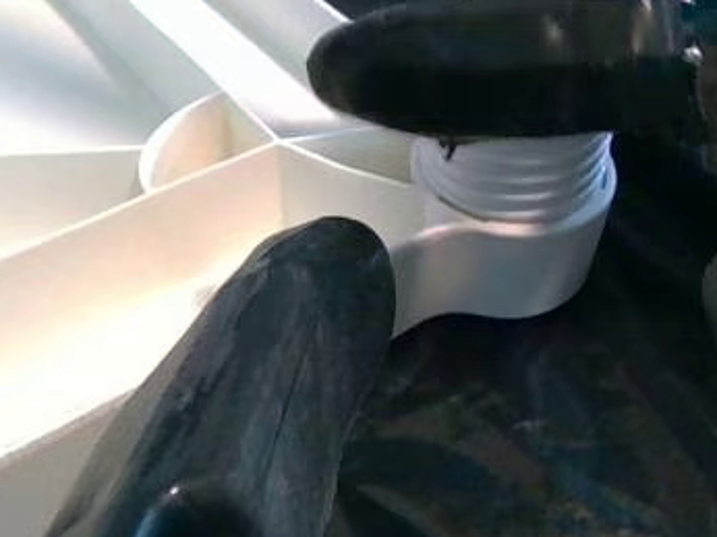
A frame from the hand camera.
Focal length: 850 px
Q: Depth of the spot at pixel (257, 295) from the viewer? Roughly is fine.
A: approx. 8 cm
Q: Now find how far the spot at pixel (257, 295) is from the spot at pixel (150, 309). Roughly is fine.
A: approx. 12 cm
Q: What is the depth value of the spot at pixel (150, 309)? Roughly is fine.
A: approx. 19 cm
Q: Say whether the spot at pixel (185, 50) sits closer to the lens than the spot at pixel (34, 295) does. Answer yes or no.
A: no
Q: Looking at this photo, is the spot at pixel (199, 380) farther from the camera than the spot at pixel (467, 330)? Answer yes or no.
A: no
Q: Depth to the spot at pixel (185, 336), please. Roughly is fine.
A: approx. 8 cm
